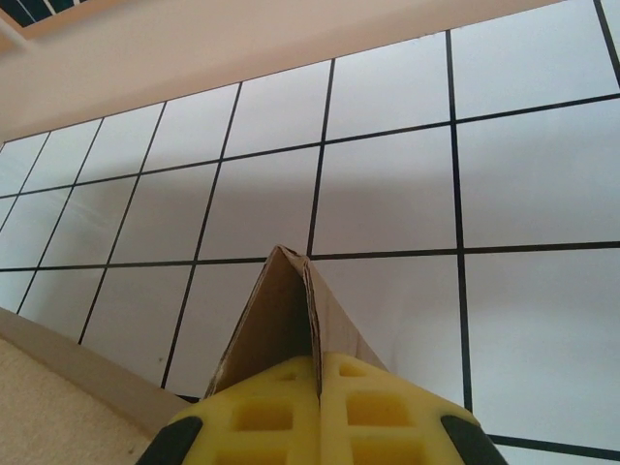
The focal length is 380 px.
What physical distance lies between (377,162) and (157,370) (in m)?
0.221

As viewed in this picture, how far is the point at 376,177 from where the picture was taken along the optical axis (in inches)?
10.88

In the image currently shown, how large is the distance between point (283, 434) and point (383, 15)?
34.5 cm

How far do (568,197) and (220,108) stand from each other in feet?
1.015

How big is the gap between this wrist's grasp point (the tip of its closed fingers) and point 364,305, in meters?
0.149

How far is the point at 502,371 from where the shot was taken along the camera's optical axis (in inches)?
7.68

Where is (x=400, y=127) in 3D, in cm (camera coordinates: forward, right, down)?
(28.7, 6.8, -8.2)

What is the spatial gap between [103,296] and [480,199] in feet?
1.018

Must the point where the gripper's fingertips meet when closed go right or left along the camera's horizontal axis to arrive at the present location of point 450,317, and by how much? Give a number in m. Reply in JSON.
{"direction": "right", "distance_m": 0.078}

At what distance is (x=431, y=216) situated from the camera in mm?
247

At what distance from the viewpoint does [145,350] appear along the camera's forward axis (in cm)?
28.8

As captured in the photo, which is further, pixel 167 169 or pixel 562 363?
pixel 167 169

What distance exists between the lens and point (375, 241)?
0.835 ft

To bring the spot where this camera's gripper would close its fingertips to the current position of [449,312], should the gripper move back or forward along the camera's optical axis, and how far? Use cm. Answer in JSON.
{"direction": "forward", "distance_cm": 12.4}

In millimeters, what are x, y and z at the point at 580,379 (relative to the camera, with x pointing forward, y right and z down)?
(182, 130, 68)

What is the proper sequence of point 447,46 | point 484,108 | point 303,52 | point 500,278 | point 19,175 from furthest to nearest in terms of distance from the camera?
point 19,175 > point 303,52 > point 447,46 > point 484,108 > point 500,278

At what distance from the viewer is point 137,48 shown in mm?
380

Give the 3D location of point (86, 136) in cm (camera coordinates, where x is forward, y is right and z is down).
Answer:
(46.2, -27.2, -12.2)

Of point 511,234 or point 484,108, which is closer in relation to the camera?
point 511,234

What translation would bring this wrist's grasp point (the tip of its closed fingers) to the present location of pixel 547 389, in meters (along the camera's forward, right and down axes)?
(0.091, 0.114, 0.040)

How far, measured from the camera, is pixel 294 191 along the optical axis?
0.984 ft

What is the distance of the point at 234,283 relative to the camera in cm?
28.3

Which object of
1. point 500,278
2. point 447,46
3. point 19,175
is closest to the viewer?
point 500,278

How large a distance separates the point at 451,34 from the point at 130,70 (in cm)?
32.3

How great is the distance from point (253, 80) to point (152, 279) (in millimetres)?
215

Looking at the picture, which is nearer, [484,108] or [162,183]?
[484,108]

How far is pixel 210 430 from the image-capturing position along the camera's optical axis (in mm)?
61
